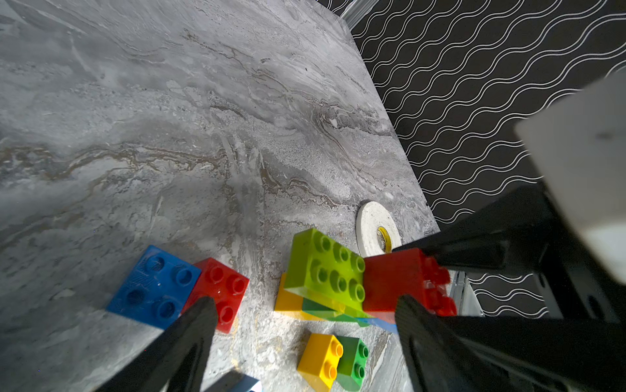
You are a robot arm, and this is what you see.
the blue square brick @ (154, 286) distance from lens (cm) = 11.5
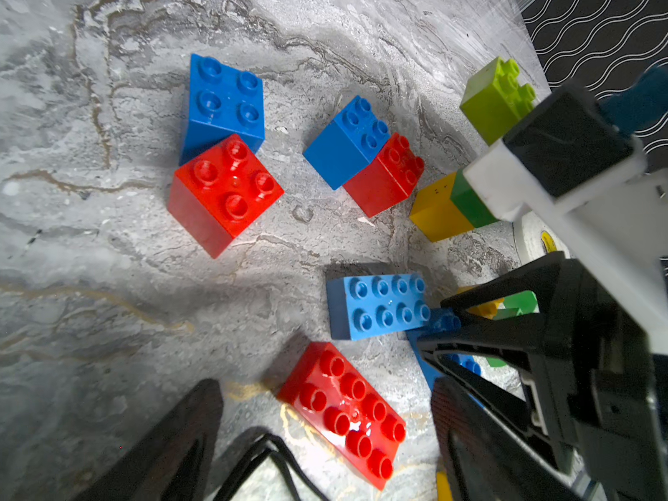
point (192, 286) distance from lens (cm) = 13.0
